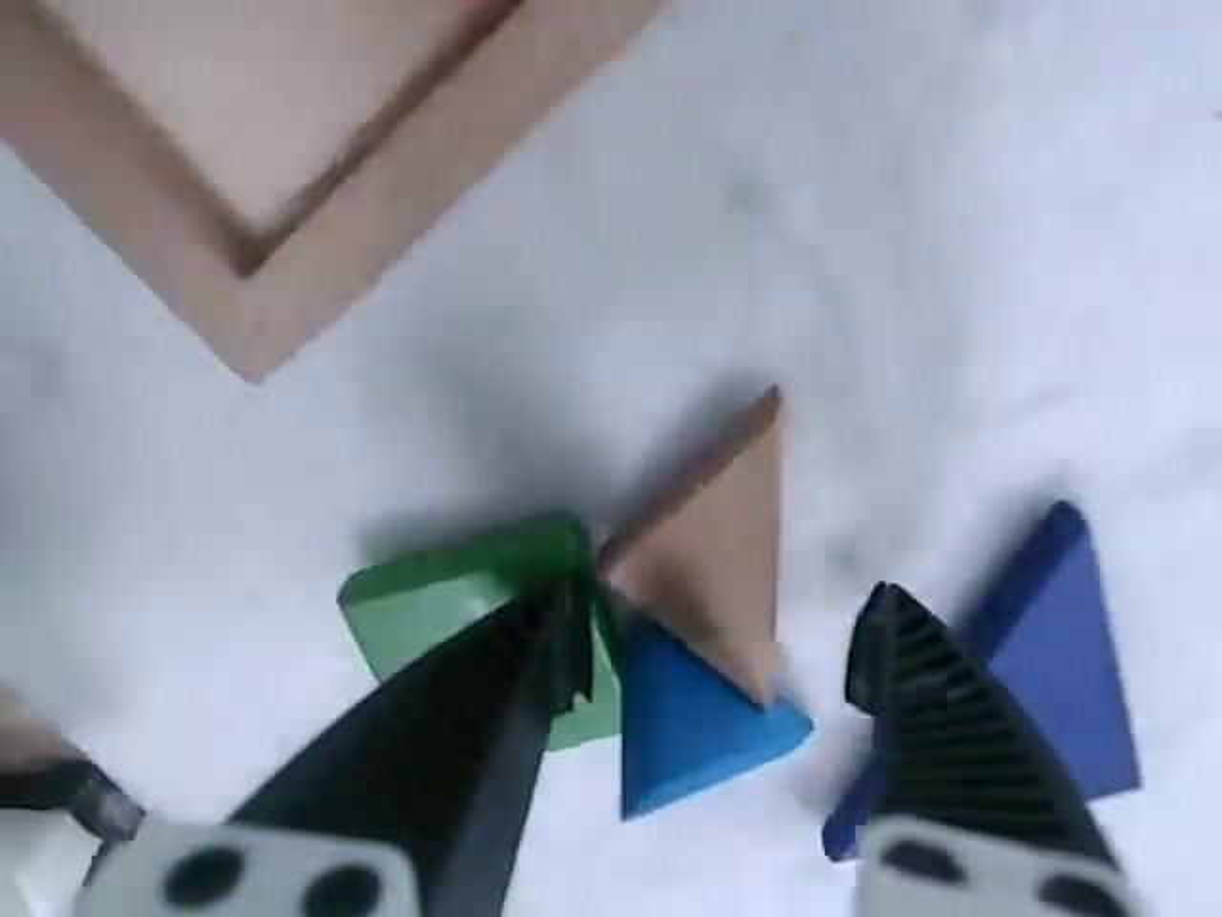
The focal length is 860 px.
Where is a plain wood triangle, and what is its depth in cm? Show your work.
Position in the image: (726, 545)
Opposite edges: (604, 545), (778, 546)
Apparent size = sqrt((778 - 604)^2 + (546 - 545)^2) = 174 px
Real size: about 2.4 cm
Depth = focal length * real size / apparent size = 860 * 2.4 / 174 = 11.9 cm
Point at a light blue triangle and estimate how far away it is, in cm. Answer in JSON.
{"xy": [688, 723], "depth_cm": 11.8}
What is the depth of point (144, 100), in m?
0.099
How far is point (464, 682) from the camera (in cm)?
9.8
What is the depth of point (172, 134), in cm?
10.1
